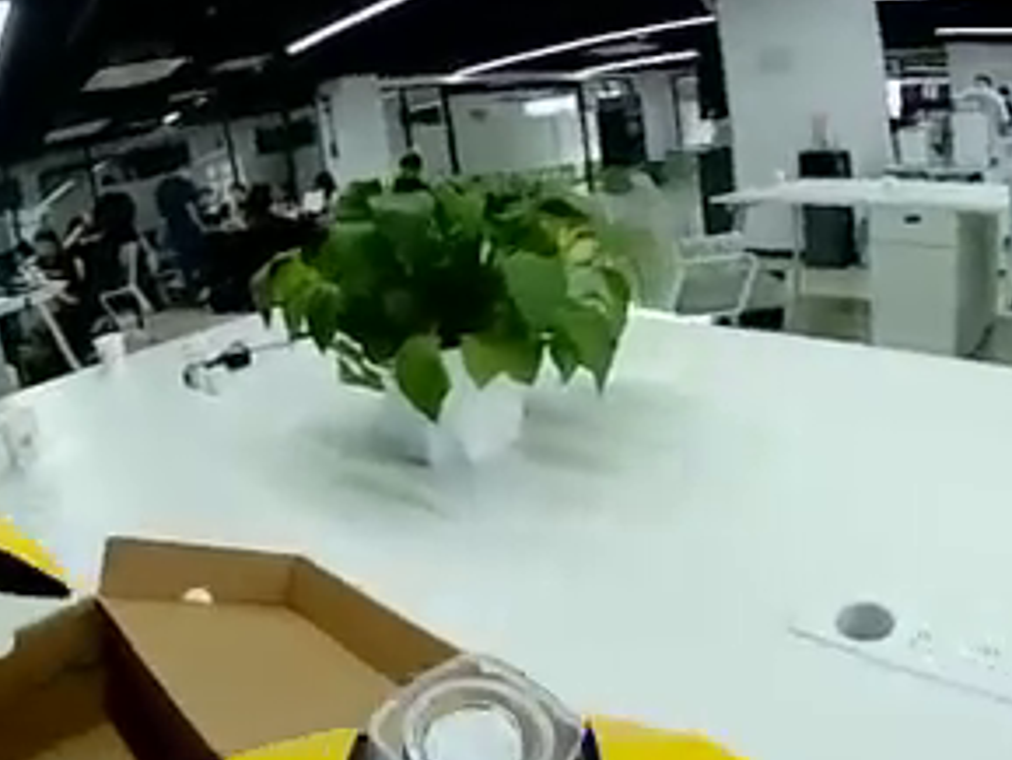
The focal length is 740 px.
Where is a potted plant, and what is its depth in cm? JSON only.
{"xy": [442, 288], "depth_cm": 64.9}
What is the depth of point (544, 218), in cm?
67.0
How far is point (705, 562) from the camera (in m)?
0.519
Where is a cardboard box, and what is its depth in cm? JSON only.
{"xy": [54, 754], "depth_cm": 38.5}
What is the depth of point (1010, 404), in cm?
66.2
